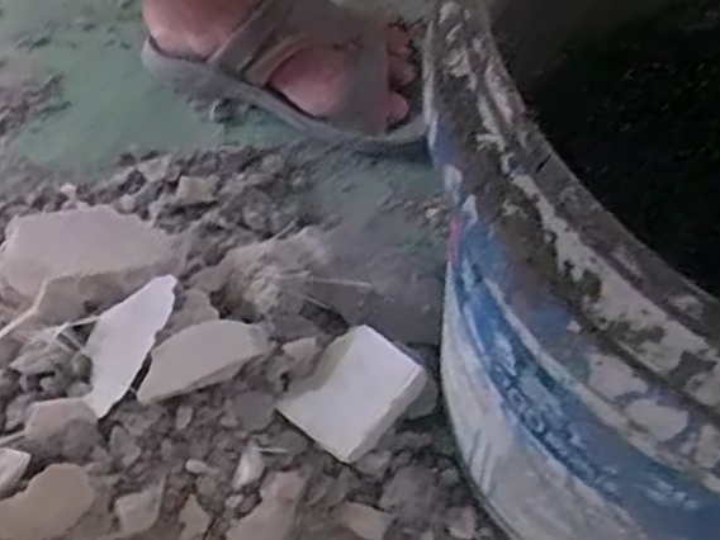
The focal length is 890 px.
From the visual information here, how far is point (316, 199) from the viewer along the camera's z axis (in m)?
0.68

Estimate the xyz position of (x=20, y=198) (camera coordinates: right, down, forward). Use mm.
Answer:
(-260, -55, 669)

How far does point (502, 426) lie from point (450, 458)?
0.14 metres

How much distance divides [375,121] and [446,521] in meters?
0.29

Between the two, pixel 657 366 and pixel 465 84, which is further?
pixel 465 84

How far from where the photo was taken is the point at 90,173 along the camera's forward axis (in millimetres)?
676

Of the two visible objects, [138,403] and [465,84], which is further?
[138,403]

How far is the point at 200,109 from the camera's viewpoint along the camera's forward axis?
0.72 metres

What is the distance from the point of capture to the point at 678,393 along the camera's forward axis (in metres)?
0.24

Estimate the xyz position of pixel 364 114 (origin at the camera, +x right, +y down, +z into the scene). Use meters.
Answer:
(0.003, -0.117, 0.666)

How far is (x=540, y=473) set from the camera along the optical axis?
1.333ft

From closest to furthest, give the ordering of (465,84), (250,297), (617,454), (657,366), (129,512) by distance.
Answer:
1. (657,366)
2. (465,84)
3. (617,454)
4. (129,512)
5. (250,297)

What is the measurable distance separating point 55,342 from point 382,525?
8.96 inches

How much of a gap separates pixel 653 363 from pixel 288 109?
1.620 ft

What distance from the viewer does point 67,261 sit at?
56.8 cm

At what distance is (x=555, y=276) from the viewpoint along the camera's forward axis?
26.1cm

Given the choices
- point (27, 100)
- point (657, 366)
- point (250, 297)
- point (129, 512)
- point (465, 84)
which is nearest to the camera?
point (657, 366)

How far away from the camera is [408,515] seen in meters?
0.54

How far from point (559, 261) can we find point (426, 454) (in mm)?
319

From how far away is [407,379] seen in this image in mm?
538

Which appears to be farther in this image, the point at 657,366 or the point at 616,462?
the point at 616,462

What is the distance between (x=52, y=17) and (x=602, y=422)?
24.07 inches

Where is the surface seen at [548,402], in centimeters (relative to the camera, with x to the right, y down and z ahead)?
(7.2, 5.1, 34.6)
